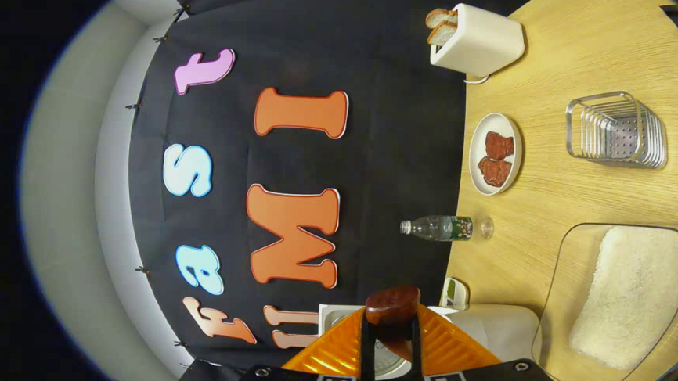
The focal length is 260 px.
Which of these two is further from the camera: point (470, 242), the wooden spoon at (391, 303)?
Point (470, 242) lies farther out.

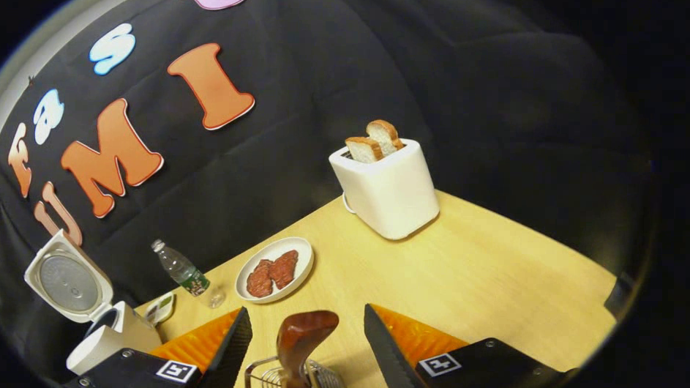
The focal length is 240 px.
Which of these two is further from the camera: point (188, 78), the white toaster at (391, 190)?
Point (188, 78) lies farther out.

